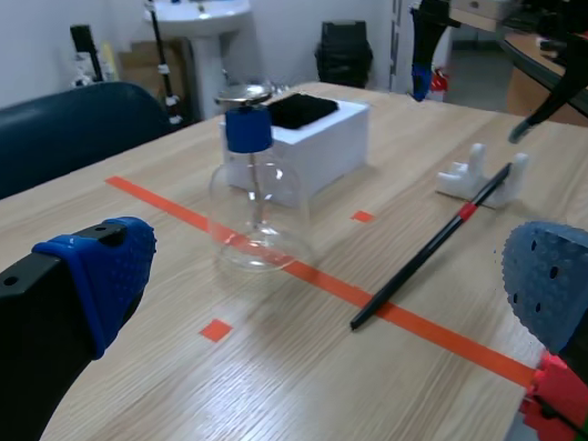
**Compute the depth of the rod at column 432, row 247 in camera coordinates. [centimetres] A rough figure will do. Leave out the unit.**
40

**The flask at column 251, row 208 is how far from the camera? [centimetres] A rough figure will do. Leave out the unit.**
37

**Estimate the real-world distance between the rod at column 432, row 247 and the surface at column 234, row 288. [centimetres] A rough figure will do. Leave out the unit.**
18

**The surface at column 71, row 350 vs the surface at column 198, row 20, which is nearer the lens?**
surface at column 71, row 350

**If I'm looking through this camera, how far away is the surface at column 546, row 143? [centimetres] A rough figure will do. Leave out the unit.**
64

**I want the one farther from the camera, the surface at column 114, row 33 or the surface at column 192, row 191.**
surface at column 114, row 33

**Depth of the surface at column 372, row 80 from the viewer? [centimetres] A rough figure will do. Leave out the unit.**
294

